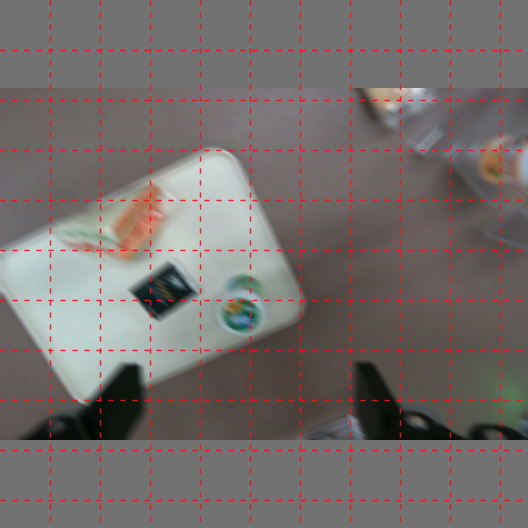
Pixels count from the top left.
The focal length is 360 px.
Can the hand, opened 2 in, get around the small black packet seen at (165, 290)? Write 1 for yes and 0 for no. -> 0
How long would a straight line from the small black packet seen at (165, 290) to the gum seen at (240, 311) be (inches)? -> 4.7 in
